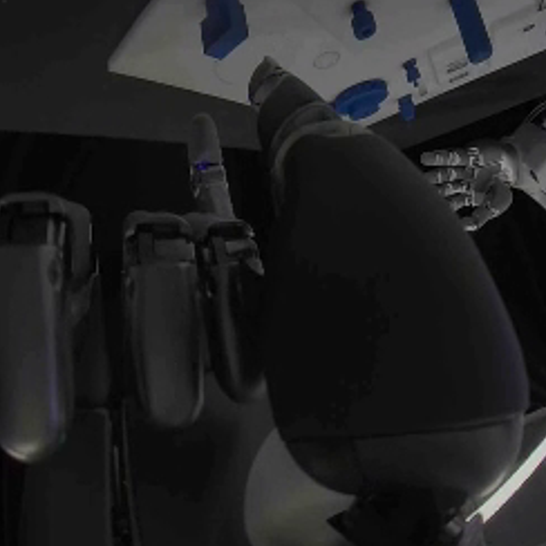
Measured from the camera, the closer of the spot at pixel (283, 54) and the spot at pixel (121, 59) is the spot at pixel (121, 59).
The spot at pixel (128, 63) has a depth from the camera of 16 centimetres.
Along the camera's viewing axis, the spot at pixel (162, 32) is 14 centimetres out.
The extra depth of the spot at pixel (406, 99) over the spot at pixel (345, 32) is 17 centimetres.
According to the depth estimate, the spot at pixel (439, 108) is 45 centimetres from the camera.
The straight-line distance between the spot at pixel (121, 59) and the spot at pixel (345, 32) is 14 centimetres.
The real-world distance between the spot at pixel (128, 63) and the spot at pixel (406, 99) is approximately 32 centimetres.
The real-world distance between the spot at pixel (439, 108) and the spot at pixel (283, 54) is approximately 40 centimetres.
